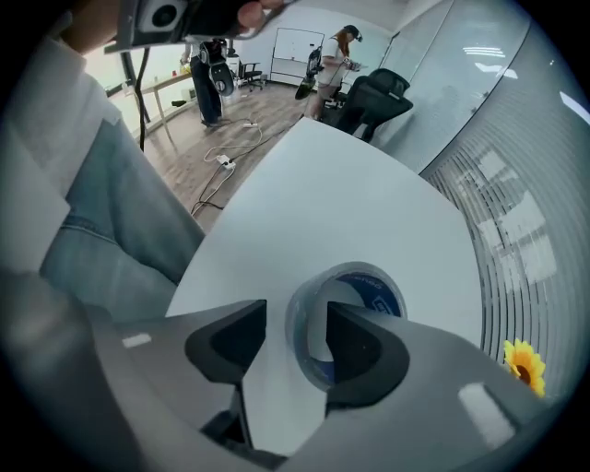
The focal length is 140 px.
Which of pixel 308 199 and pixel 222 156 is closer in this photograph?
pixel 308 199

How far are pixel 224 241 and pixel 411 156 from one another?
3.532ft

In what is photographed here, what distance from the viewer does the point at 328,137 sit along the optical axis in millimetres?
259

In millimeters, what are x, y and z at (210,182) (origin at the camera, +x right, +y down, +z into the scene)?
(-764, -459, 1078)

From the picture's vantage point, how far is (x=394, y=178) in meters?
0.25

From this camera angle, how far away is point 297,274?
13.6 centimetres

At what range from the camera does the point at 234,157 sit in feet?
4.10

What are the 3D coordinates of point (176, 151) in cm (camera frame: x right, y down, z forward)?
(-140.3, -95.9, 117.9)

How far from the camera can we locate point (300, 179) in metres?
0.19

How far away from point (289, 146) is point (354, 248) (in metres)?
0.20

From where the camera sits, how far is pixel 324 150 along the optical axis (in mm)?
234

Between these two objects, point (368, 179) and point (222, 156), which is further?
point (222, 156)

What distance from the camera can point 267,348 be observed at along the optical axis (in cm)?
10.4

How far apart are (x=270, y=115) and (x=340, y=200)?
95.99 inches

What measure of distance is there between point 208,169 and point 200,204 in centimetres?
41.6

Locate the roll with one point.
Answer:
(366, 278)

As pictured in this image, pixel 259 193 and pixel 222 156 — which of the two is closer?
pixel 259 193

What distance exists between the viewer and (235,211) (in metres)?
0.15
